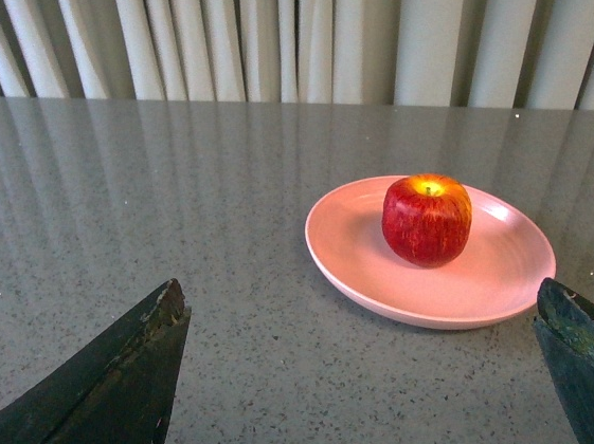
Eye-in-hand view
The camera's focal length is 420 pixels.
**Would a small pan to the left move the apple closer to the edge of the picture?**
yes

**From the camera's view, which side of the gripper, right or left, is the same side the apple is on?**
right

